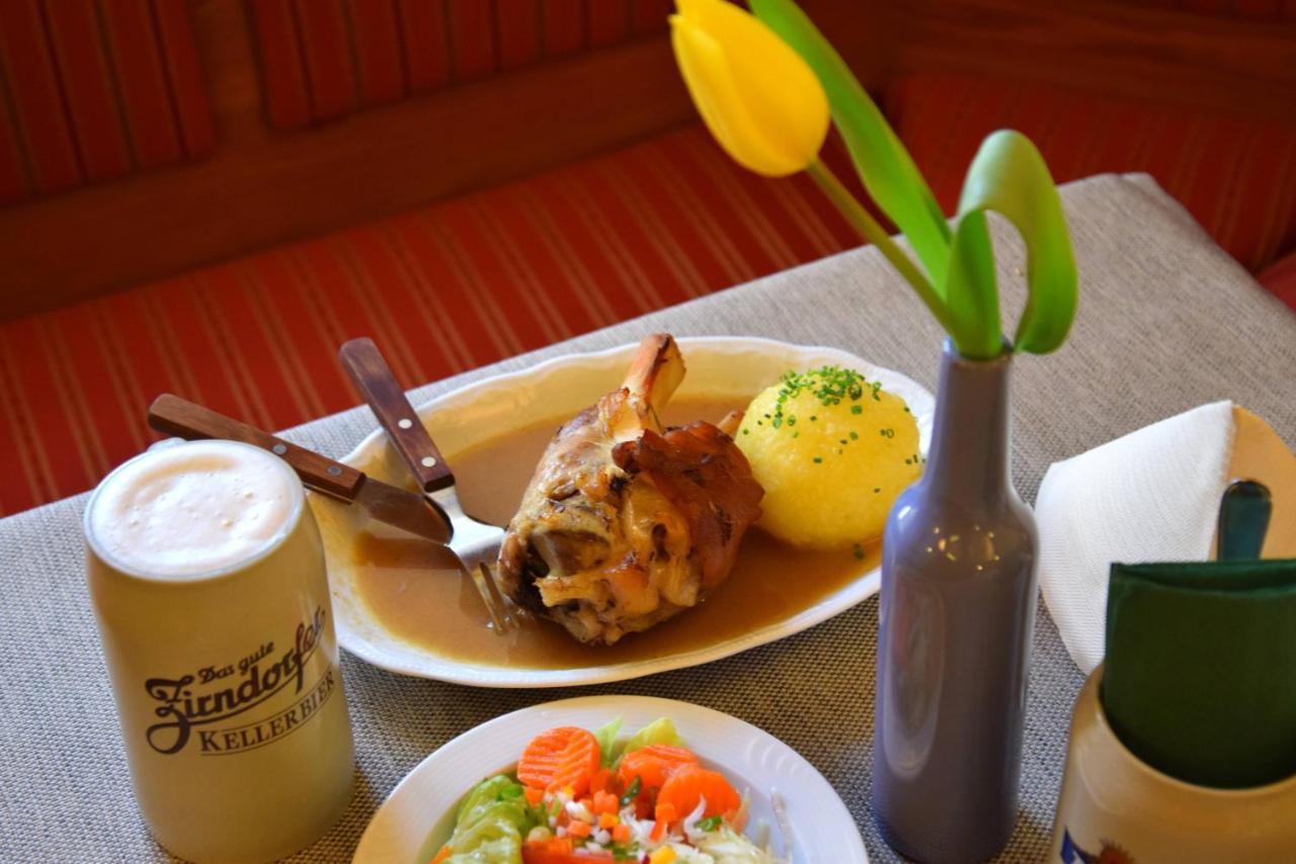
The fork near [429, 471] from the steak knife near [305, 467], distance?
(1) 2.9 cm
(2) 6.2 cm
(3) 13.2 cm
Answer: 2
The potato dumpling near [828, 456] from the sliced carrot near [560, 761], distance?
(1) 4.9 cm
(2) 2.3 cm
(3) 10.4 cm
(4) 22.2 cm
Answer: 4
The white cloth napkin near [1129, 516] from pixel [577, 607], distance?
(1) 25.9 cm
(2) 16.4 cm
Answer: 1
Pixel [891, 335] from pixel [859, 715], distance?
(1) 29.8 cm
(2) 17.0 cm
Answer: 1
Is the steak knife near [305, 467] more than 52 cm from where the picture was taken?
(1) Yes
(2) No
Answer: 1
